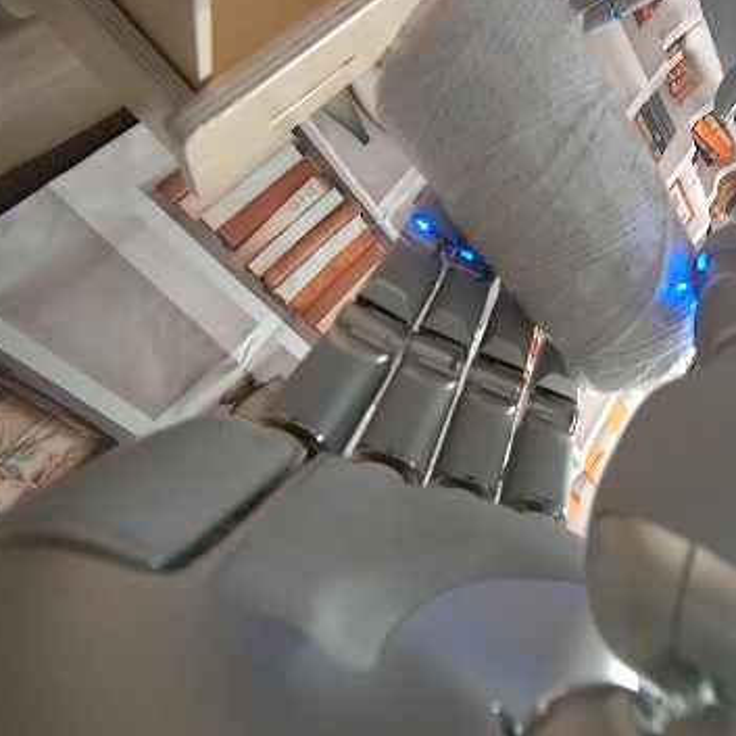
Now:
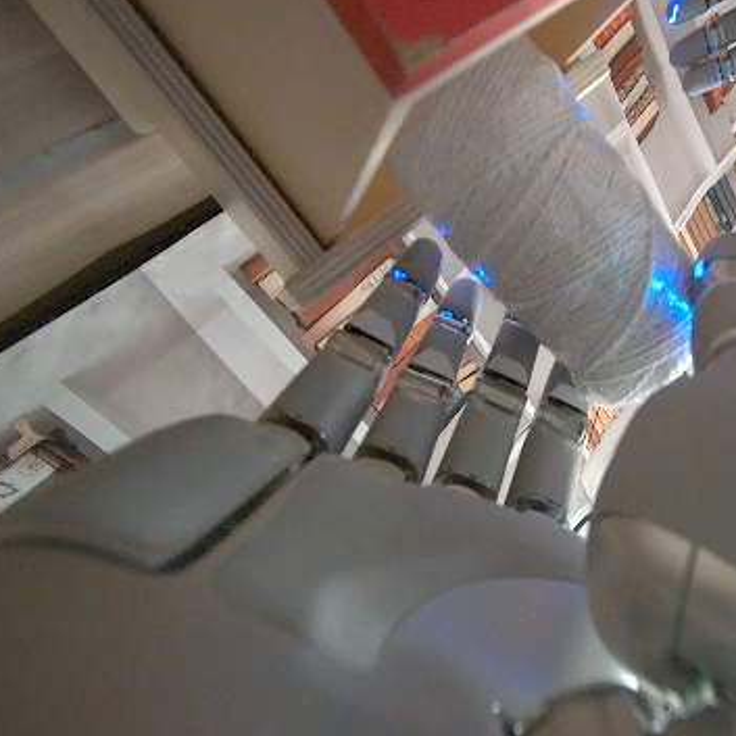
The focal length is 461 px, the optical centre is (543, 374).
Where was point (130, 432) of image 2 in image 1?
[67, 358]
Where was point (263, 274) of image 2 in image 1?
[182, 194]
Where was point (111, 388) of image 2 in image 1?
[37, 311]
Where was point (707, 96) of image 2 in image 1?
[637, 12]
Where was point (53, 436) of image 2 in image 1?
out of view
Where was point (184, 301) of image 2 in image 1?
[100, 219]
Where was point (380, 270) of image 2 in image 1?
[305, 189]
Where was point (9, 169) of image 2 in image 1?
out of view
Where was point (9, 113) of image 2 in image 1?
out of view
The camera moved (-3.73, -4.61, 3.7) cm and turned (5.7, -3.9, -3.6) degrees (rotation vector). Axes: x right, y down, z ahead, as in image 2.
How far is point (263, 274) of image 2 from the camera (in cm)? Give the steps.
Match in image 1: (182, 194)
Lens distortion: small, but non-square pixels can throw off triangulation
Depth ≈ 44.6 cm
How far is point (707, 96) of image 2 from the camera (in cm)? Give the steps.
Match in image 1: (637, 12)
Lens distortion: small, but non-square pixels can throw off triangulation
Depth ≈ 85.3 cm
